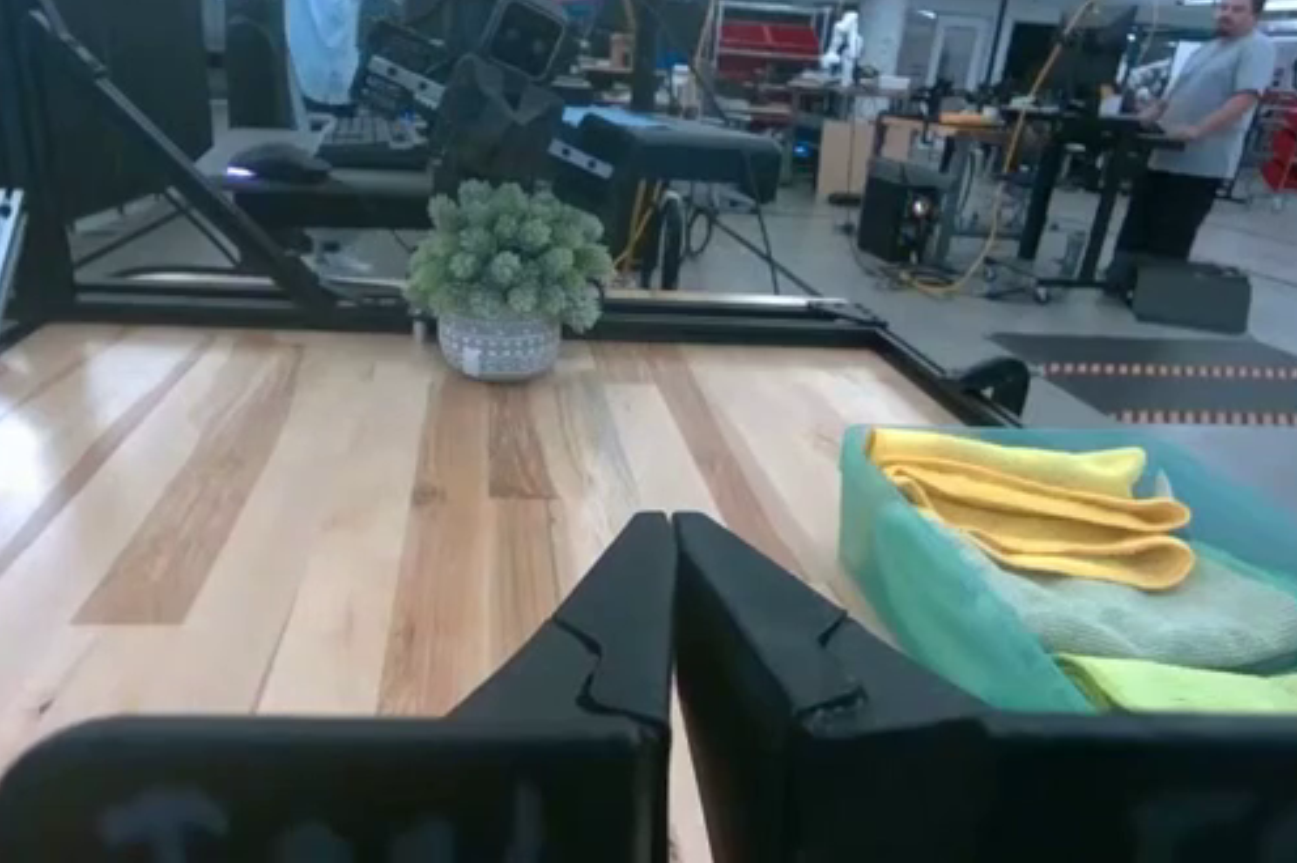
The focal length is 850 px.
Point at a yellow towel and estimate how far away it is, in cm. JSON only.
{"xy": [1044, 508], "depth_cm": 40.1}
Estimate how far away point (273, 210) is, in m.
1.042
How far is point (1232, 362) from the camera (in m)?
3.761
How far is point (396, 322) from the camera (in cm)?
73.2
